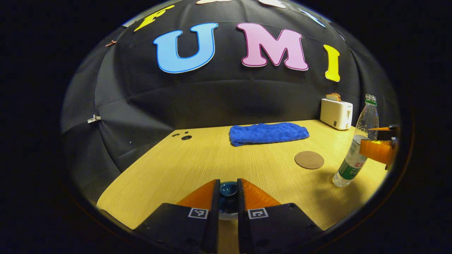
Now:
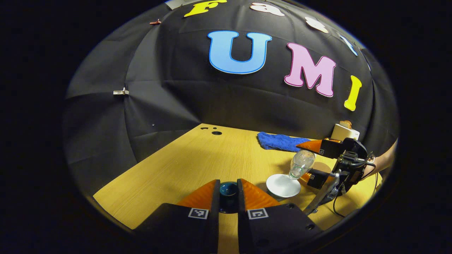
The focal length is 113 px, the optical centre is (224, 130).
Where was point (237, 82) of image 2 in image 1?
[191, 79]
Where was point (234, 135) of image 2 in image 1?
[204, 137]
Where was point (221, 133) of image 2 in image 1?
[191, 137]
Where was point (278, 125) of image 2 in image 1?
[252, 114]
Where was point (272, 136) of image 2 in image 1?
[245, 128]
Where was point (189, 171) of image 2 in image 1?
[150, 185]
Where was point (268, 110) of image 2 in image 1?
[235, 101]
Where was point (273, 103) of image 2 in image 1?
[238, 91]
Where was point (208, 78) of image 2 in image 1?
[163, 84]
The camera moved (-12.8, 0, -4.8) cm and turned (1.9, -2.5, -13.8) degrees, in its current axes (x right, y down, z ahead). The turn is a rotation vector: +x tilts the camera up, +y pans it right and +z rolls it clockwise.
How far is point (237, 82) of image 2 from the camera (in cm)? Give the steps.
In image 1: (191, 79)
Lens distortion: too large to triangulate
Depth by eye ≈ 52.0 cm
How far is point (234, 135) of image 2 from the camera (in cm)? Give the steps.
In image 1: (204, 137)
Lens distortion: small
Without the rotation = (204, 137) rotated by (-1.9, 2.5, 13.8) degrees = (207, 136)
Shift in x = 207 - 234 = -27 px
Pixels from centre = 207 - 224 = -17 px
Depth = (focal length · move right - pixels from centre · move ahead) / shift = (113 · (-12.8) - (-17) · (-4.8)) / (-27) = (-1446.4 - 81.6) / (-27) = -1528 / (-27) = 56.6 cm
